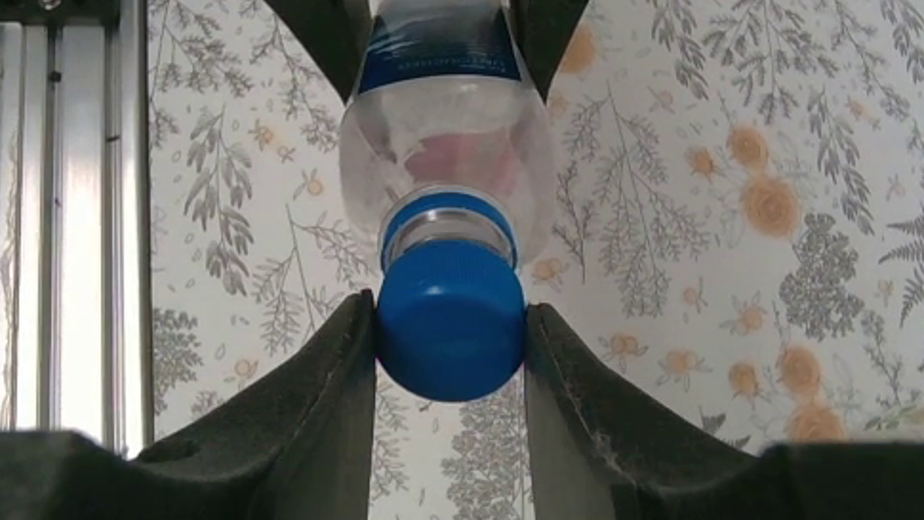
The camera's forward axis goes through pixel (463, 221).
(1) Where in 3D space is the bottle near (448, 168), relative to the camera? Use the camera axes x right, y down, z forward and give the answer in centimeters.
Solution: (-0.3, -1.2, 17.1)
